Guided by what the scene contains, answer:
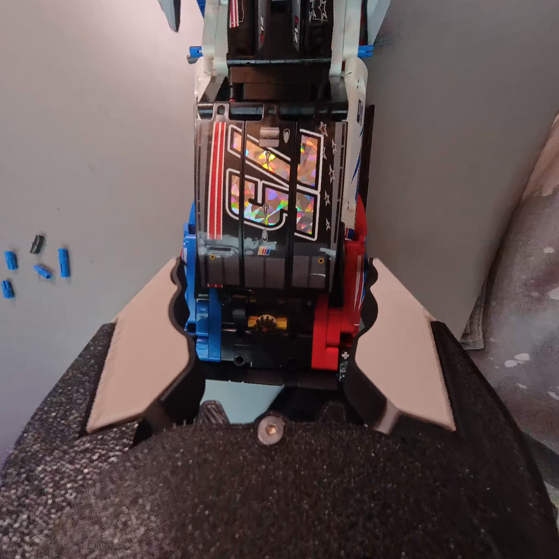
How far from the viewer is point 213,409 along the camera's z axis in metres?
0.059

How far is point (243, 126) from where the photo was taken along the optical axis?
0.362 feet

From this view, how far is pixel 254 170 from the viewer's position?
11.2cm

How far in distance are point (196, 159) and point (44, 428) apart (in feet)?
0.366

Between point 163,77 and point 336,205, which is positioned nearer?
point 336,205

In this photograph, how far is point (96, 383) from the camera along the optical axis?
6.5cm

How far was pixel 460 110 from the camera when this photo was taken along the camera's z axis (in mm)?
166

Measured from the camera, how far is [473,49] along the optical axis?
162 mm

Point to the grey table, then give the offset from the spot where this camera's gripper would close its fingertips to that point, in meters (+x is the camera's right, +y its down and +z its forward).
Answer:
[90, 136], offset (-0.149, -0.099, 0.033)

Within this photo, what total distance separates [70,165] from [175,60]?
11.7cm

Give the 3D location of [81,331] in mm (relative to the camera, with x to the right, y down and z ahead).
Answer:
(-172, 45, 203)

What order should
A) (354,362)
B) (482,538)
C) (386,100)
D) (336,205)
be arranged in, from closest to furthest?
(482,538), (354,362), (336,205), (386,100)

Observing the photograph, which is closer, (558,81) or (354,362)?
(354,362)

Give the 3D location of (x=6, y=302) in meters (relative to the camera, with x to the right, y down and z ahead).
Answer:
(-0.238, 0.020, 0.204)

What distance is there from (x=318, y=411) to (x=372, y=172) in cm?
18.4

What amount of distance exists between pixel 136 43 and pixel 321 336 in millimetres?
251

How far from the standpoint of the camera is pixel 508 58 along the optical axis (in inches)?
6.32

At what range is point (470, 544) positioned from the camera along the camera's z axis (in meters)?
0.038
